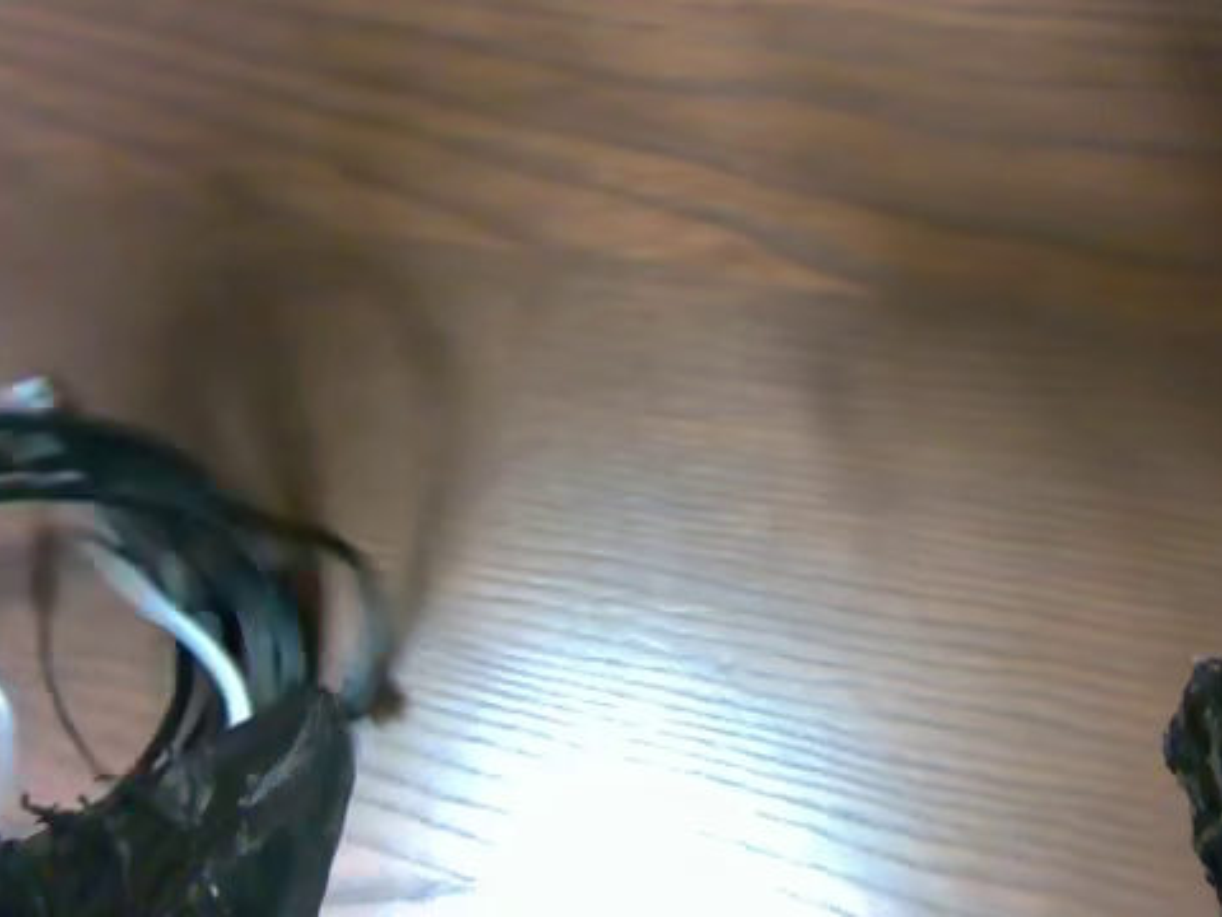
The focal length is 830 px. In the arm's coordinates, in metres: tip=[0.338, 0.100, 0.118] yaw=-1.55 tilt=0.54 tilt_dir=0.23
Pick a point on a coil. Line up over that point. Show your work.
Coil: pixel (138, 561)
Going straight down, the gripper lands at: (799, 630)
Offset right in the picture ≈ -0.196 m
Offset up in the picture ≈ 0.017 m
Picture right, in the arm's axes = (cos(yaw), sin(yaw)) = (cos(-1.55), sin(-1.55)) = (0.021, -1.000)
Picture up, in the arm's axes = (-sin(yaw), cos(yaw)) = (1.000, 0.021)
Move = offset right × picture right + offset up × picture up = -0.196 × (0.021, -1.000) + 0.017 × (1.000, 0.021) = (0.013, 0.196) m
Target = tip + move = (0.338, 0.100) + (0.013, 0.196) = (0.351, 0.296) m
Distance to move = √(0.013² + 0.196²) = 0.196 m
Lined up already (within 0.02 m)? 0.196 ≥ 0.02, so no
